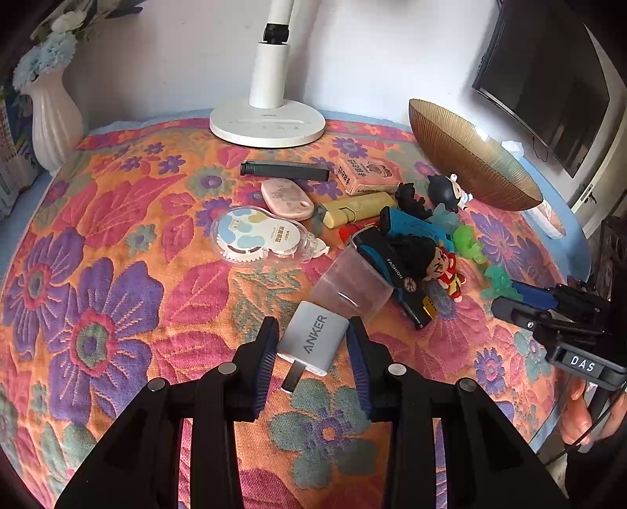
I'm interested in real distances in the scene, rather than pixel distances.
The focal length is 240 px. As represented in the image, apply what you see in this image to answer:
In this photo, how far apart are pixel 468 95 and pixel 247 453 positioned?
694mm

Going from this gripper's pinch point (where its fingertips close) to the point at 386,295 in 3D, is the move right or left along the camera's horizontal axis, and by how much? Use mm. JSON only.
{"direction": "right", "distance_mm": 44}

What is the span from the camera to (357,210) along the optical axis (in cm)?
19.3

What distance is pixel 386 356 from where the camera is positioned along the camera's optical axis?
87 mm

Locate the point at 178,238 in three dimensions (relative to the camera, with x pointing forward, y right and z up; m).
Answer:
(0.157, -0.097, 0.017)

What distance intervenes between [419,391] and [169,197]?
21.7 centimetres

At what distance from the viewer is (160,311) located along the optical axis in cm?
12.5

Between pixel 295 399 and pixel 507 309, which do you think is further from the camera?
pixel 507 309

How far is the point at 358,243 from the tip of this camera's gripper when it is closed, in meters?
0.068

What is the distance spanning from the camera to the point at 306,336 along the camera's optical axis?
9.9 cm

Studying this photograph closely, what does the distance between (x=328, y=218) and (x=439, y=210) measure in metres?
0.113

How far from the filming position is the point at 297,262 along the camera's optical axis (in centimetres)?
16.3

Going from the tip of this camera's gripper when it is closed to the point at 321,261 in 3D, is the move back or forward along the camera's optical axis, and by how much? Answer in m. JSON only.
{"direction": "forward", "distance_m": 0.039}

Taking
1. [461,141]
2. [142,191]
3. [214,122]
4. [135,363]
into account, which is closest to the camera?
[135,363]

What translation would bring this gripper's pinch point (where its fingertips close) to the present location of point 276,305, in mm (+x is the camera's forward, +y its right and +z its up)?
(14, -21, 8)

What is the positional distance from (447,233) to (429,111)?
11.80 inches

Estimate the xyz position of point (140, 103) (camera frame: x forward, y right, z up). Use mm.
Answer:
(269, -294, 273)

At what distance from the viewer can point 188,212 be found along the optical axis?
0.173 meters

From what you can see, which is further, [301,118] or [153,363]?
[301,118]

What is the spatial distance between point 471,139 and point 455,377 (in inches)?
18.06

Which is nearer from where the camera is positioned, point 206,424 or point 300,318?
point 206,424

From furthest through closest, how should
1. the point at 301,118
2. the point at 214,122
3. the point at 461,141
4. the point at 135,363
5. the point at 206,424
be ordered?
the point at 461,141 → the point at 301,118 → the point at 214,122 → the point at 135,363 → the point at 206,424

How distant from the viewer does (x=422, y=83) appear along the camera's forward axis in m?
0.354

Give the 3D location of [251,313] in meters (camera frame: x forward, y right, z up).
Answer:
(0.138, -0.035, -0.031)

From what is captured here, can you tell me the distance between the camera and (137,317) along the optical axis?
0.118 m

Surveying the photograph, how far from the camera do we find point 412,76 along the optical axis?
1.117 feet

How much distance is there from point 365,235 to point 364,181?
7.1 cm
